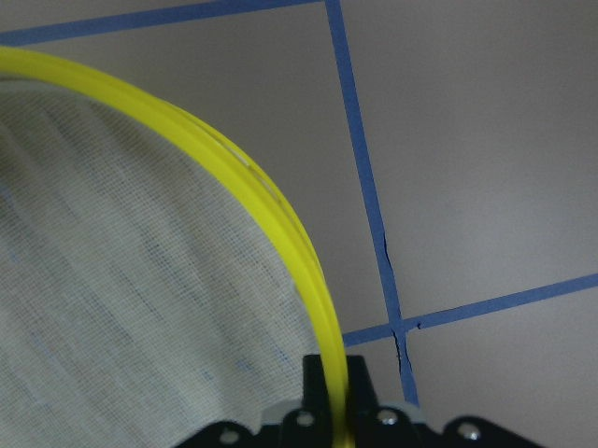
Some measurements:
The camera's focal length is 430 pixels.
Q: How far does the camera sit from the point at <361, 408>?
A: approx. 12.2 cm
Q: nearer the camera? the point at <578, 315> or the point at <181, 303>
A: the point at <181, 303>
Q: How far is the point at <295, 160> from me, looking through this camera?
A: approx. 29.5 cm
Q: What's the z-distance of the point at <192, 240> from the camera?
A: approx. 16.0 cm
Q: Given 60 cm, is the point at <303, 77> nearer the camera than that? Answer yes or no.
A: yes
